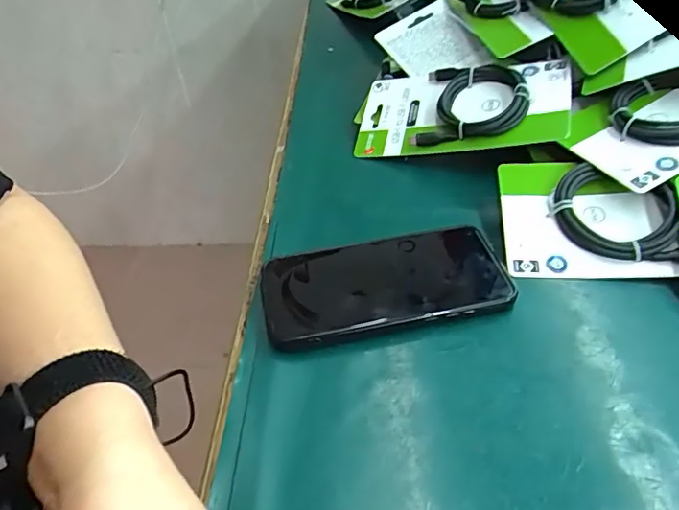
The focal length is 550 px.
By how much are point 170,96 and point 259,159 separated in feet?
0.853

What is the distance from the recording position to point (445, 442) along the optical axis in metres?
0.288

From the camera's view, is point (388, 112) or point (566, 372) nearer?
point (566, 372)

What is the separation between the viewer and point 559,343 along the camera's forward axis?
0.328 m

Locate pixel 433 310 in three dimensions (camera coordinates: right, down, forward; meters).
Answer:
(0.059, 0.035, 0.343)

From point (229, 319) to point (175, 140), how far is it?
1.558ft

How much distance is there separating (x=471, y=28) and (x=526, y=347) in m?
0.356

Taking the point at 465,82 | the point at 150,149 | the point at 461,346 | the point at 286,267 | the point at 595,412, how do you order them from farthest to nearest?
the point at 150,149
the point at 465,82
the point at 286,267
the point at 461,346
the point at 595,412

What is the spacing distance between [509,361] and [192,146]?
1.219 m

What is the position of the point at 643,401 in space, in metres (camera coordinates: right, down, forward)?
(0.166, 0.080, 0.299)

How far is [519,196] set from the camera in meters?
0.405

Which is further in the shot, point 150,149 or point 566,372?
point 150,149

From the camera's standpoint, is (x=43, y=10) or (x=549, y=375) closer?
(x=549, y=375)

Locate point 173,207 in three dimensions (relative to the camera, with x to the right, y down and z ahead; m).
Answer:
(-0.470, -0.134, 1.542)

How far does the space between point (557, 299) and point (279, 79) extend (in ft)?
3.141

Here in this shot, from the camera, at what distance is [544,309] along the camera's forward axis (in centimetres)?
34.8

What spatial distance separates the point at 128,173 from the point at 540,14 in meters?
1.197

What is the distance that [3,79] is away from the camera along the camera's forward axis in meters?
1.275

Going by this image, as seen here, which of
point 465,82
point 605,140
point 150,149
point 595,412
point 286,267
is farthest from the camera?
point 150,149

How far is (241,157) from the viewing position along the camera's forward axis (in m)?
1.405

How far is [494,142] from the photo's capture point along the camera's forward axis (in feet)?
1.491

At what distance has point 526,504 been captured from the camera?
259 millimetres

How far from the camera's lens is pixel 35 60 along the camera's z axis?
4.127ft
